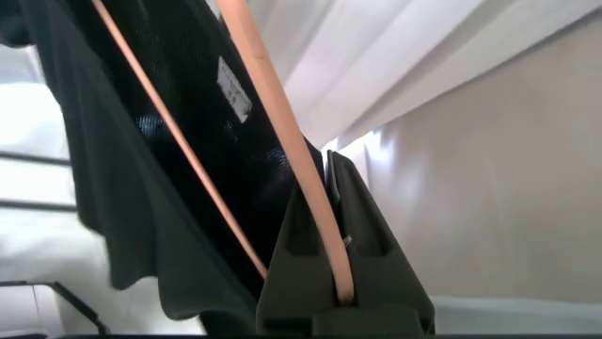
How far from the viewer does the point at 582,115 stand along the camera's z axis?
784 millimetres

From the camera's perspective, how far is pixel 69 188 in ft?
3.070

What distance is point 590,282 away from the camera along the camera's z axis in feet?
2.383

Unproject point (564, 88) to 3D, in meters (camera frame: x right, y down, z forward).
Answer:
(0.744, -0.228, 0.824)

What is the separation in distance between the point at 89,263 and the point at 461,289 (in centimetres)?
120.6

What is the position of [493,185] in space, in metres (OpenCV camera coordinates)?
(0.638, 0.050, 0.974)

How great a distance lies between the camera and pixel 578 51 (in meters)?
0.801

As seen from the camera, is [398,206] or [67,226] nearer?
[67,226]

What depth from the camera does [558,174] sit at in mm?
816

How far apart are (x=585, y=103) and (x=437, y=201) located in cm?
52.6

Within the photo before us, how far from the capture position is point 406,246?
1.263 m

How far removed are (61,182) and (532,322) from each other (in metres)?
1.449

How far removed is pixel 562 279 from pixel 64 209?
142.3cm

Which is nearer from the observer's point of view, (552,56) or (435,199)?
(552,56)

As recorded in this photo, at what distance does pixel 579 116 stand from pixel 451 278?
2.054 feet

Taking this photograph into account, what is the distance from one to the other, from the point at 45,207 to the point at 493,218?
4.547 feet

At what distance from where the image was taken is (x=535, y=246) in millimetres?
839

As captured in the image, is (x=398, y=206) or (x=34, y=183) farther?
(x=398, y=206)

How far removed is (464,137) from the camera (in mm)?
1086

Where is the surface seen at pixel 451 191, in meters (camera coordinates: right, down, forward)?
(0.567, 0.077, 1.111)

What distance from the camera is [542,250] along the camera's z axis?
32.45 inches
